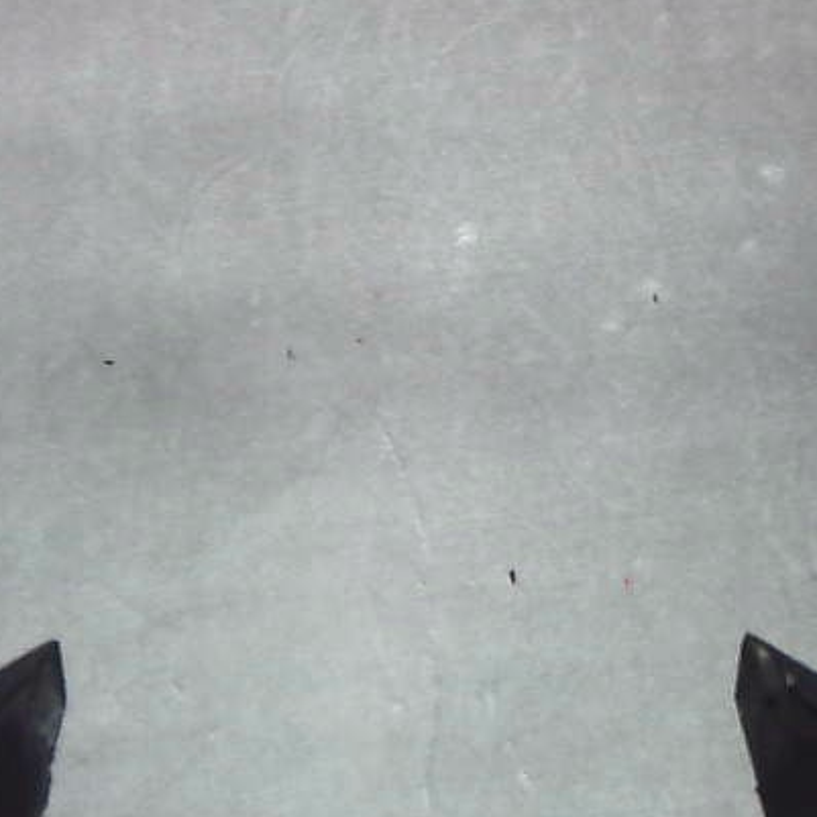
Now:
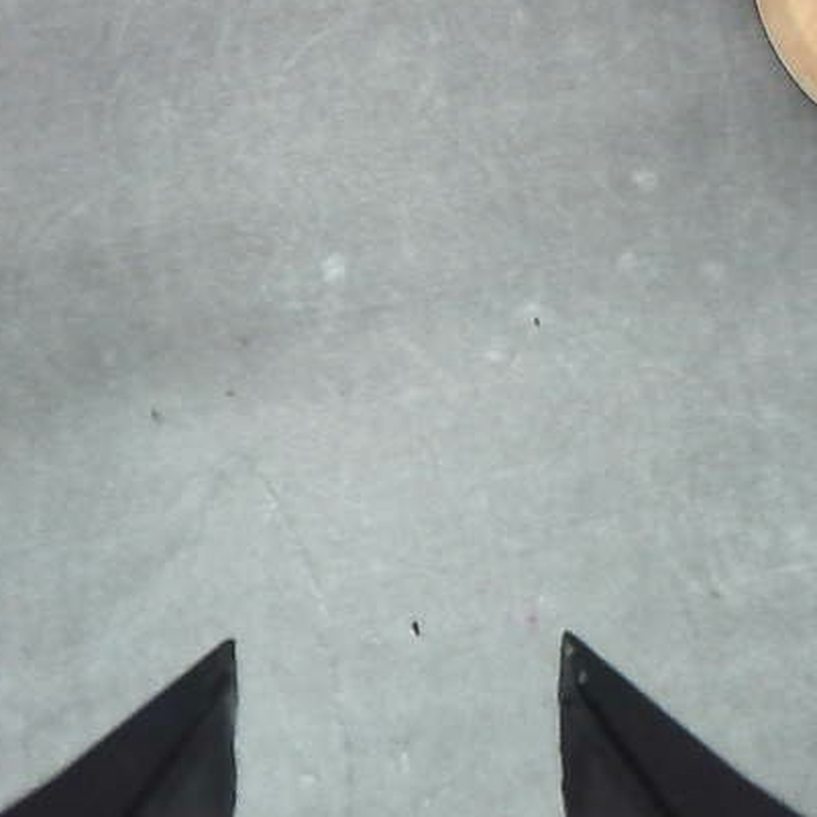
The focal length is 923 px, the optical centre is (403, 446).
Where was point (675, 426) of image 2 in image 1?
[786, 409]
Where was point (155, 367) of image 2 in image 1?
[295, 311]
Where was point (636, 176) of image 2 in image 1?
[764, 170]
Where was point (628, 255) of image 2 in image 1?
[751, 243]
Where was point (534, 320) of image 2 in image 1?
[653, 297]
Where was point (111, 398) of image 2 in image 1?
[252, 335]
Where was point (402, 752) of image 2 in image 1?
[489, 694]
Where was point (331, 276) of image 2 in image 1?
[462, 241]
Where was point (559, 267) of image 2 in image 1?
[681, 250]
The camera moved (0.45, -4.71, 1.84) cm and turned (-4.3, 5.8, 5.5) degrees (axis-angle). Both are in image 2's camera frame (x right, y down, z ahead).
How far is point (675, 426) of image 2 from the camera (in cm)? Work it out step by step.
In image 1: (786, 409)
Lens distortion: small
Corrected for the turn = (786, 409) rotated by (4.3, -5.8, -5.5) degrees = (675, 311)
Shift in y = 311 - 426 = -115 px
Pixels from centre = 311 - 446 = -135 px
Depth = (focal length * move down - pixels from centre * move ahead) / shift = (923 * (-4.71) - (-135) * 1.84) / (-115) = (-4347.33 - (-248.4)) / (-115) = -4098.93 / (-115) = 35.6 cm
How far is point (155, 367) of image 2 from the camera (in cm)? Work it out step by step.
In image 1: (295, 311)
Lens distortion: small
Corrected for the turn = (295, 311) rotated by (4.3, -5.8, -5.5) degrees = (180, 252)
Shift in y = 252 - 367 = -115 px
Pixels from centre = 252 - 446 = -194 px
Depth = (focal length * move down - pixels from centre * move ahead) / shift = (923 * (-4.71) - (-194) * 1.84) / (-115) = (-4347.33 - (-356.96)) / (-115) = -3990.37 / (-115) = 34.7 cm
